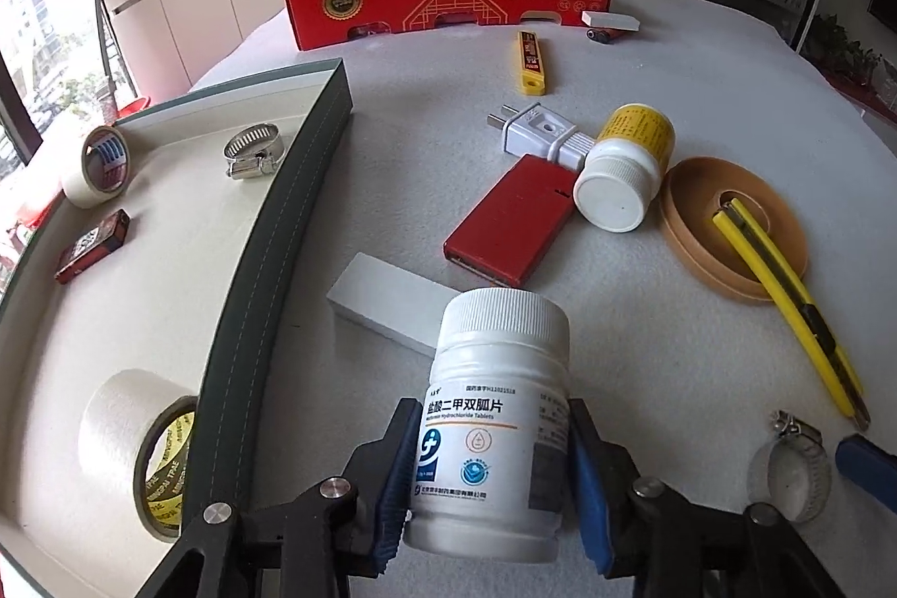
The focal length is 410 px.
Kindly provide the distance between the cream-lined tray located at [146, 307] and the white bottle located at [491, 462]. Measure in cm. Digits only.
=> 17.2
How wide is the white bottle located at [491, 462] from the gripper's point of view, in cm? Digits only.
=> 3.5
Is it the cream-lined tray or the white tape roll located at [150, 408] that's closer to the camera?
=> white tape roll
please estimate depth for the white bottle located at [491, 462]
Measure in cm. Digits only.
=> 8.3
